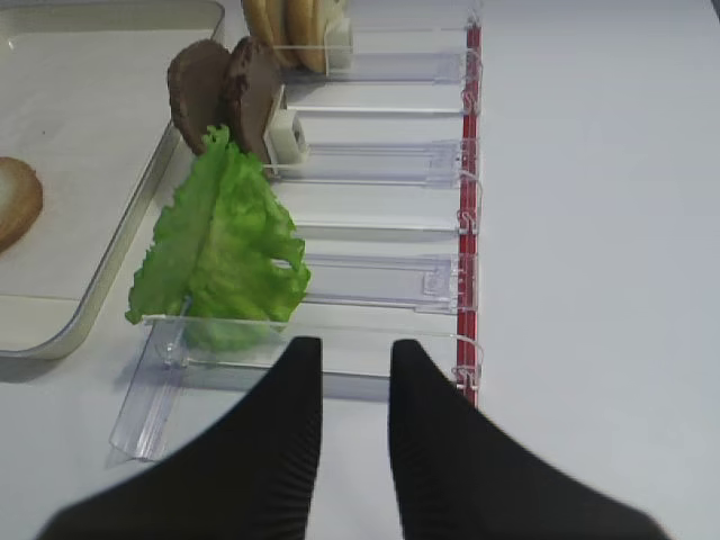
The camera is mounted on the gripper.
the bun located at column 20, row 188 left or right of hand:
left
forward gap from the jaw tips along the gripper's pointing direction to the bun located at column 20, row 188 (metres):
0.28
